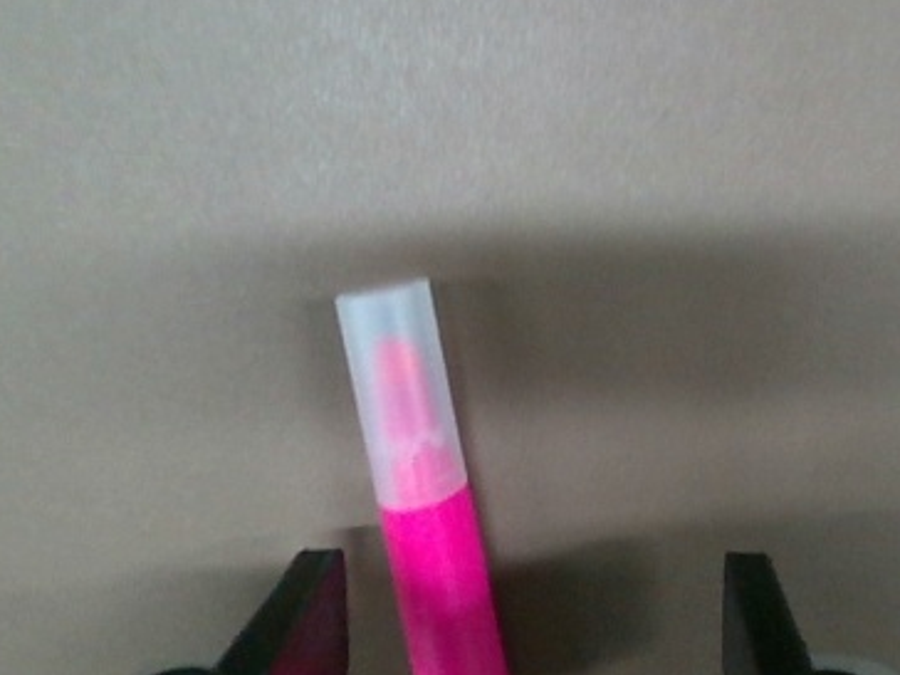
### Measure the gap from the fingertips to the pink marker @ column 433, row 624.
1.8 centimeters

